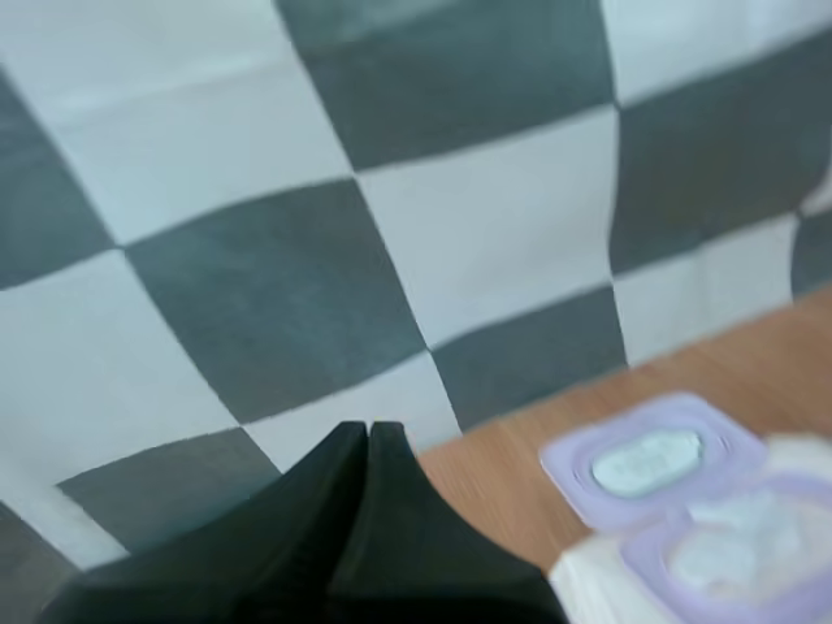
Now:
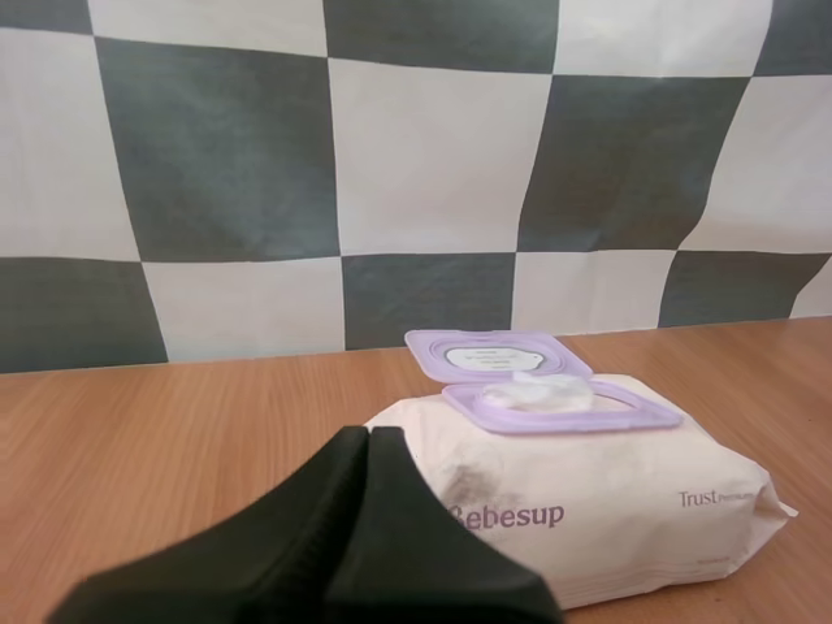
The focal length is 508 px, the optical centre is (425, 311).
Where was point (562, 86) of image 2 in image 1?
[632, 108]
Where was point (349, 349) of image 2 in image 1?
[465, 430]
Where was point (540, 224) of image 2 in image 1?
[632, 244]
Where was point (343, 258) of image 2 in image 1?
[433, 352]
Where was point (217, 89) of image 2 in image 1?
[253, 246]
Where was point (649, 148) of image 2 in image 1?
[748, 130]
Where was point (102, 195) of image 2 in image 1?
[181, 381]
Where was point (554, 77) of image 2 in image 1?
[619, 104]
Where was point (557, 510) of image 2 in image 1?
out of view
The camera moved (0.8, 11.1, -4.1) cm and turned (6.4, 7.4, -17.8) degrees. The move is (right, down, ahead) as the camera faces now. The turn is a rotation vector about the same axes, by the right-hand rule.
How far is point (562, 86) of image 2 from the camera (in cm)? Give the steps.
Match in image 1: (632, 108)
Lens distortion: small
Corrected for the turn = (632, 108) rotated by (-6.4, -7.4, 17.8) degrees = (594, 235)
Parallax in y = 235 − 86 = 149 px
Pixels from centre = 235 − 311 = -76 px
Depth = (focal length × move down − pixels from centre × move ahead) / parallax = (508 × 11.1 − (-76) × (-4.1)) / 149 = (5638.8 − 311.6) / 149 = 5327.2 / 149 = 35.8 cm
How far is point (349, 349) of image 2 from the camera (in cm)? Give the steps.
Match in image 1: (465, 430)
Lens distortion: small
Corrected for the turn = (465, 430) rotated by (-6.4, -7.4, 17.8) degrees = (352, 488)
Parallax in y = 488 − 349 = 139 px
Pixels from centre = 488 − 311 = 177 px
Depth = (focal length × move down − pixels from centre × move ahead) / parallax = (508 × 11.1 − 177 × (-4.1)) / 139 = (5638.8 − (-725.7)) / 139 = 6364.5 / 139 = 45.8 cm
